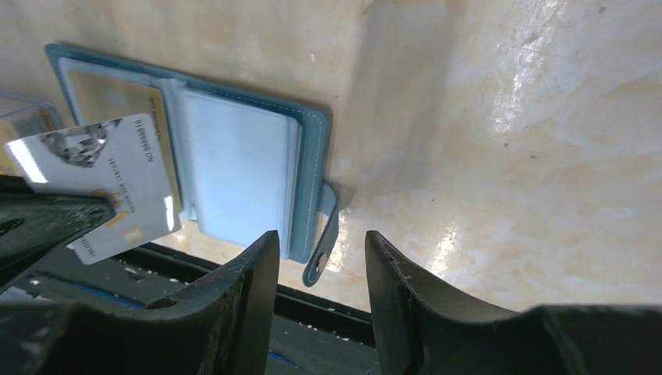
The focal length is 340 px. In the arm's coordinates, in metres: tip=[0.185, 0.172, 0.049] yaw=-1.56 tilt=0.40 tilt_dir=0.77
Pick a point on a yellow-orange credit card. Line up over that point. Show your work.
Yellow-orange credit card: at (111, 98)
Going straight down, the gripper lands at: (344, 189)
Gap right in the image ≈ -0.137 m
Gap up in the image ≈ 0.037 m
Image right, in the arm's axes = (cos(yaw), sin(yaw)) = (cos(-1.56), sin(-1.56)) = (0.011, -1.000)
Image up, in the arm's axes = (-sin(yaw), cos(yaw)) = (1.000, 0.011)
Move = gap right × image right + gap up × image up = -0.137 × (0.011, -1.000) + 0.037 × (1.000, 0.011) = (0.035, 0.137) m
Goal = tip + move = (0.185, 0.172) + (0.035, 0.137) = (0.220, 0.309) m
Distance to move = √(0.035² + 0.137²) = 0.141 m
Lined up already (within 0.02 m)? 0.141 ≥ 0.02, so no
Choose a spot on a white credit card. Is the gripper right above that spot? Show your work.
White credit card: at (97, 159)
Going straight down, the gripper lands at: (344, 189)
Gap right in the image ≈ -0.108 m
Gap up in the image ≈ 0.024 m
Image right, in the arm's axes = (cos(yaw), sin(yaw)) = (cos(-1.56), sin(-1.56)) = (0.011, -1.000)
Image up, in the arm's axes = (-sin(yaw), cos(yaw)) = (1.000, 0.011)
Move = gap right × image right + gap up × image up = -0.108 × (0.011, -1.000) + 0.024 × (1.000, 0.011) = (0.023, 0.108) m
Goal = tip + move = (0.185, 0.172) + (0.023, 0.108) = (0.208, 0.280) m
Distance to move = √(0.023² + 0.108²) = 0.110 m
Lined up (within 0.02 m)? 0.110 ≥ 0.02, so no
